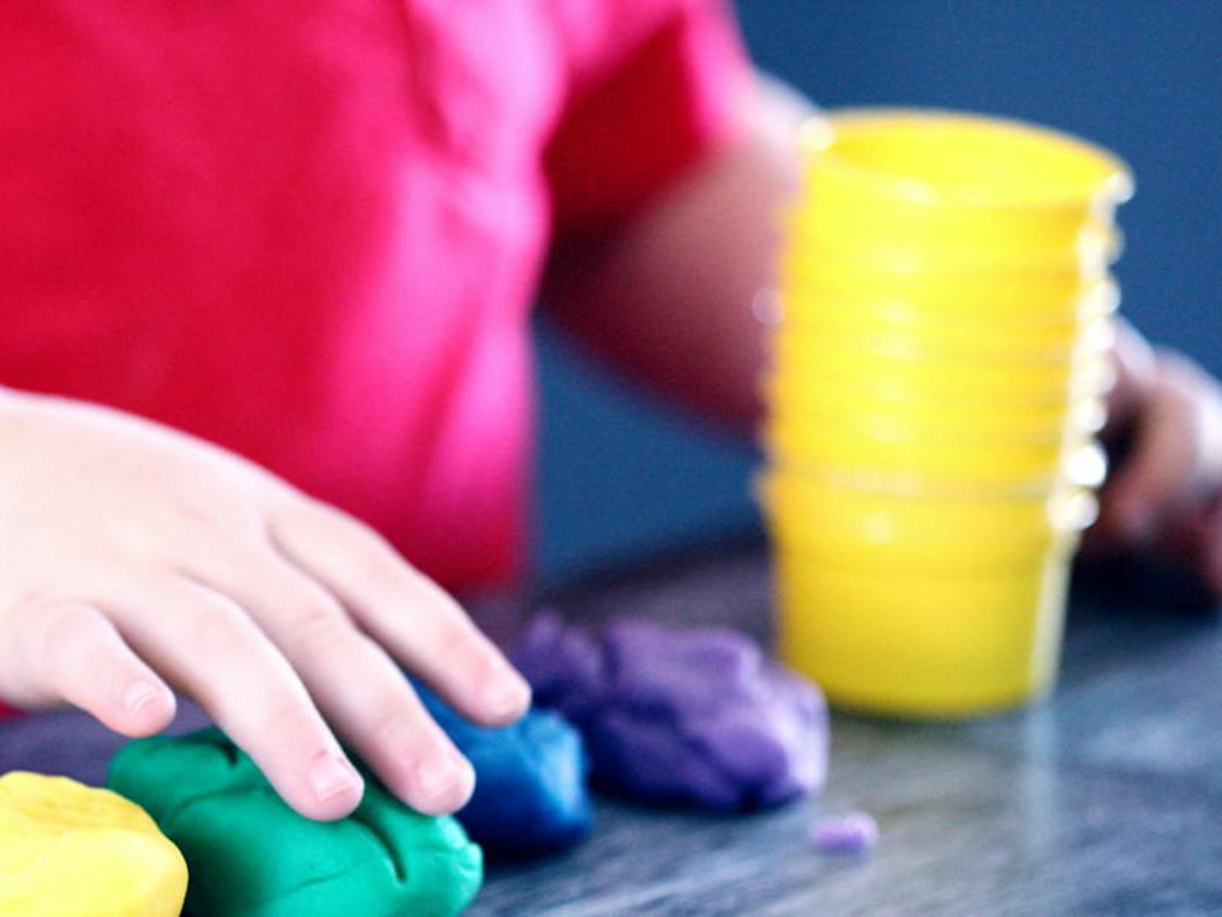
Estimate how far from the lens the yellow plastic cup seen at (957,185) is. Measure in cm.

The yellow plastic cup seen at (957,185) sits about 69.1 cm away.

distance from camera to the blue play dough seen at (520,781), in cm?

Roughly 55.3 cm.

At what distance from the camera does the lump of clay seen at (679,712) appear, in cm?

Looks like 59.7 cm.

